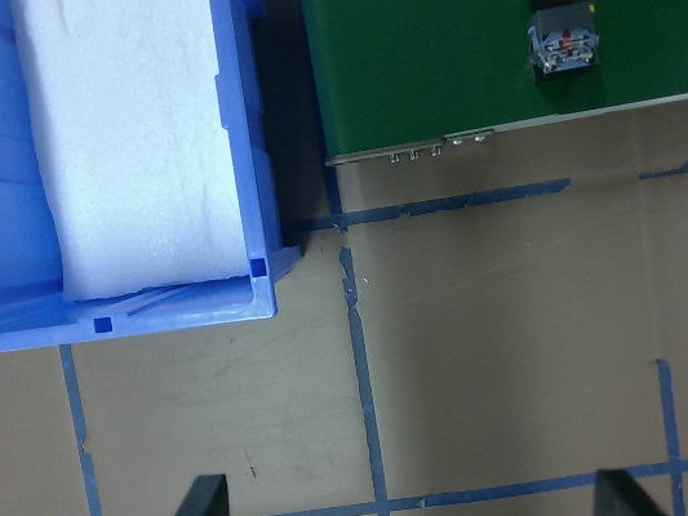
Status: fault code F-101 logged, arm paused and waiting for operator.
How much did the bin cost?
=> Can't tell from the photo
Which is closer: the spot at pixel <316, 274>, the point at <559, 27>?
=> point at <559, 27>
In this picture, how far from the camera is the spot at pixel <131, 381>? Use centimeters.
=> 49.8
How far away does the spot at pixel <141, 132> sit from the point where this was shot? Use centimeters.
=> 45.1
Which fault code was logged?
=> F-101
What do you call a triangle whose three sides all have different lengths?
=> It is called a scalene triangle.
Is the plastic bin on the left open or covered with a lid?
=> Open, with no lid
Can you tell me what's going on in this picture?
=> A view from above shows a plastic bin with a white lining and a green panel holding a small clear-cased part, on a brown surface marked with blue tape.
